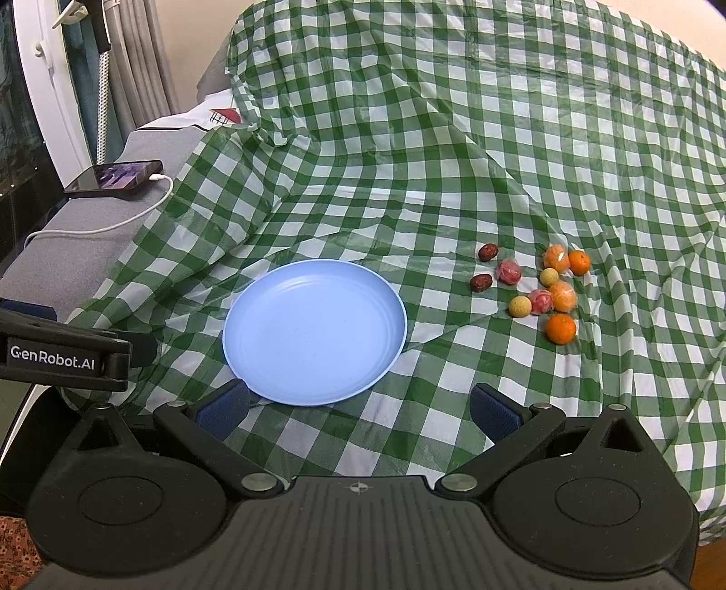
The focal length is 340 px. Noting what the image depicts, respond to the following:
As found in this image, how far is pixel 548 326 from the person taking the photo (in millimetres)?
346

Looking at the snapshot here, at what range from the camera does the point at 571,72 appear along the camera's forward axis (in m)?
0.44

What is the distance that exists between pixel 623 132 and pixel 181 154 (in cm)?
78.6

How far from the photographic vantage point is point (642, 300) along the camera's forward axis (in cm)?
36.7

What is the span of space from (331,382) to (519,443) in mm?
269

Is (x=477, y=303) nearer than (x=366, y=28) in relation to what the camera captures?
Yes

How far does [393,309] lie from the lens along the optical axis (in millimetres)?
371

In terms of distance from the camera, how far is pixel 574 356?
0.32 m

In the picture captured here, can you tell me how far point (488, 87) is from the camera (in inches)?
19.56

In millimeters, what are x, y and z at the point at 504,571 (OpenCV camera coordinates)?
(20, 38, 33)

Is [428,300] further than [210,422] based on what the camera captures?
Yes

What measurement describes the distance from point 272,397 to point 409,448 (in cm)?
13.4

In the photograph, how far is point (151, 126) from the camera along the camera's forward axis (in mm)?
444

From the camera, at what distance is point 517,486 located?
52 mm

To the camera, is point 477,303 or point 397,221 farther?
point 397,221

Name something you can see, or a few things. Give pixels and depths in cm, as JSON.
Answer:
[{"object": "empty light blue plate", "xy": [313, 331], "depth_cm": 37.0}, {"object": "phone", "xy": [116, 178], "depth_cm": 33.9}]

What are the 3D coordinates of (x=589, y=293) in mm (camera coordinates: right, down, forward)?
(312, -14, 387)

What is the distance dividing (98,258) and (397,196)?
46.1 centimetres
